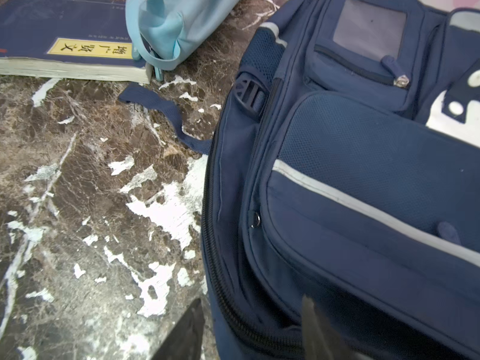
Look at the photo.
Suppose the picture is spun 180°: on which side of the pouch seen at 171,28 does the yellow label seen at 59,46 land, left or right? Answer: right
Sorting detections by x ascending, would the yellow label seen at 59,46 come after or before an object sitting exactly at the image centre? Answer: before
